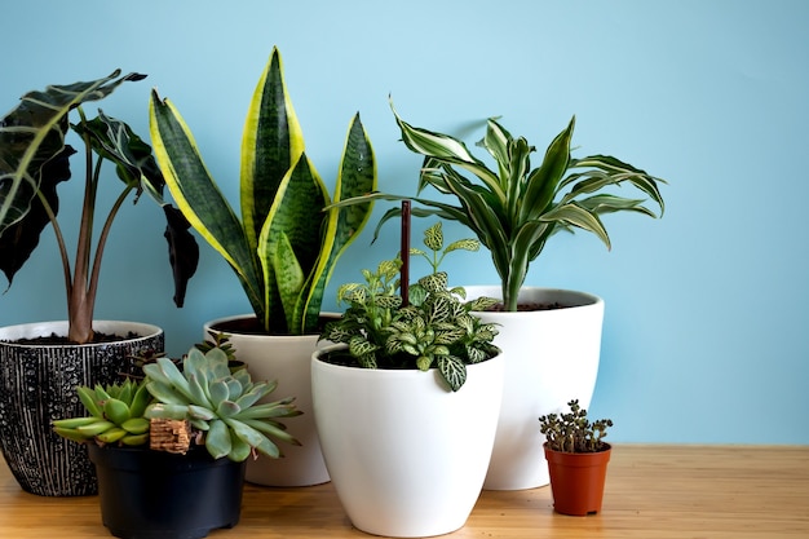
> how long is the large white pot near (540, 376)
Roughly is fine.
0.2 metres
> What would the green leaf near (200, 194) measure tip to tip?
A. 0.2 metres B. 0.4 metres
A.
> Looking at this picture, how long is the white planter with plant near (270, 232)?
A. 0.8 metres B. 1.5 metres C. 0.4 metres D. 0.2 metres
C.
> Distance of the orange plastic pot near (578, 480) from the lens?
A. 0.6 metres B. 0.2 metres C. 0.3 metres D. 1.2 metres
D.
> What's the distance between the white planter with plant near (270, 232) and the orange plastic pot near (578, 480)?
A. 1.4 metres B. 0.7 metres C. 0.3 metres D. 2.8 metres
C.
